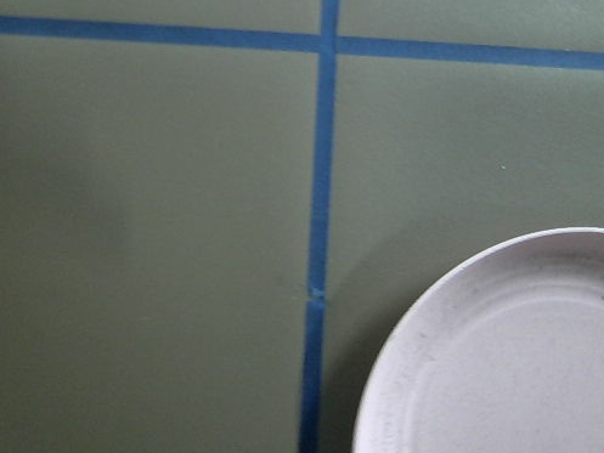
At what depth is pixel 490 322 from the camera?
303 millimetres

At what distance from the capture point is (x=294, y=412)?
0.302 meters

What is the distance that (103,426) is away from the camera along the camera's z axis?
0.965 ft

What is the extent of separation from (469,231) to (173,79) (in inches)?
7.06

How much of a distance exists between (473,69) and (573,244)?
10.8 cm

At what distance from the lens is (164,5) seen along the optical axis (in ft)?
0.975

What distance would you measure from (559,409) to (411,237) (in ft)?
0.404

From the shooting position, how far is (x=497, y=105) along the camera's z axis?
1.018 feet

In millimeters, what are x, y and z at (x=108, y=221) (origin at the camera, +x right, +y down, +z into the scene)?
(-101, -3, 295)

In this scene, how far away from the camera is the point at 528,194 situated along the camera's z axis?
312 millimetres

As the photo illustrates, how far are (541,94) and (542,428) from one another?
0.182 meters

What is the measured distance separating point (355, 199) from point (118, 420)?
0.170 m

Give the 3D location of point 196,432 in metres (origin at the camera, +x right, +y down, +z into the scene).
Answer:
(-0.055, 0.108, 0.298)

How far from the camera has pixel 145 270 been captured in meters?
0.296

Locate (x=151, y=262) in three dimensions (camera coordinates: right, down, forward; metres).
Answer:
(-0.079, 0.019, 0.296)

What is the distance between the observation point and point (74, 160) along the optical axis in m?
0.294

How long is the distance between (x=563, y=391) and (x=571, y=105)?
0.517 ft

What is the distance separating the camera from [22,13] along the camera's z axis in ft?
0.958
